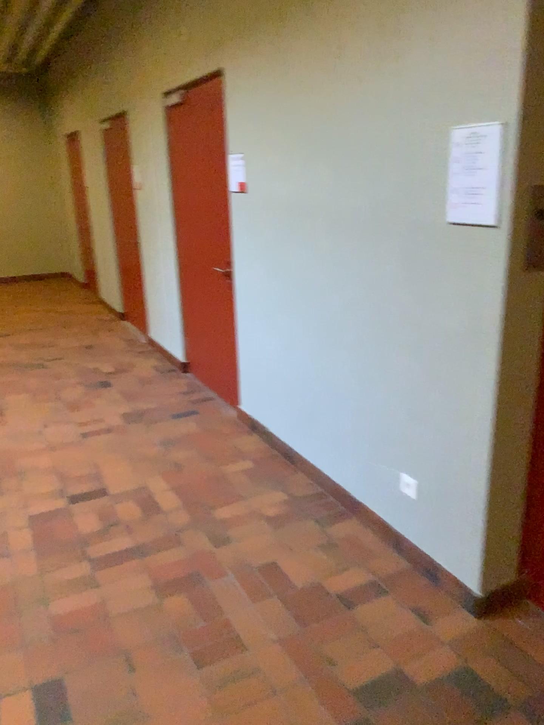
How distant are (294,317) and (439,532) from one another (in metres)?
1.33

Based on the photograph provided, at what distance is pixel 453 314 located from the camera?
2104mm

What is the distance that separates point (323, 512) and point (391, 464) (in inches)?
19.8

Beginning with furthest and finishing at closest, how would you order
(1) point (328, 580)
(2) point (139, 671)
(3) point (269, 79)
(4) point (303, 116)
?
(3) point (269, 79), (4) point (303, 116), (1) point (328, 580), (2) point (139, 671)

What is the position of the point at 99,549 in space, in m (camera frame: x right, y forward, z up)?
(-0.76, 2.67, -0.86)

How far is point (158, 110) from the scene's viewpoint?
14.9 feet

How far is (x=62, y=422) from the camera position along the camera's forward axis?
4082 mm

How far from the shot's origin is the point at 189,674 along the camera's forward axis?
2002mm

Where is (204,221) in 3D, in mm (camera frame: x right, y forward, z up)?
(-444, 4004, 888)

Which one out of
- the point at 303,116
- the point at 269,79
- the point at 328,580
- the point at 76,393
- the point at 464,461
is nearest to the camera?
the point at 464,461

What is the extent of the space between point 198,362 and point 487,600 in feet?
8.95

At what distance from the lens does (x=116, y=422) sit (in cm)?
407

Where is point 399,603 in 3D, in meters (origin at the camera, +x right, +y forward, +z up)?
(0.49, 2.30, -0.95)

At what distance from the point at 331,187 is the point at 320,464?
1460 mm

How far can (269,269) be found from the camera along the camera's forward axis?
11.1 ft

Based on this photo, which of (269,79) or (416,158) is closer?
(416,158)

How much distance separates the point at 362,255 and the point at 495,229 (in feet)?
2.30

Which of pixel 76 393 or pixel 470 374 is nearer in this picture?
pixel 470 374

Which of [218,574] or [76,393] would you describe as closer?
[218,574]

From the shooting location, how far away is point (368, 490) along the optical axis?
2832 millimetres

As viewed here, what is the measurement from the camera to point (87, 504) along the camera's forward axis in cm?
304

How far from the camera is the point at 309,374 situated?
124 inches

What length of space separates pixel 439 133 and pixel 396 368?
90 centimetres
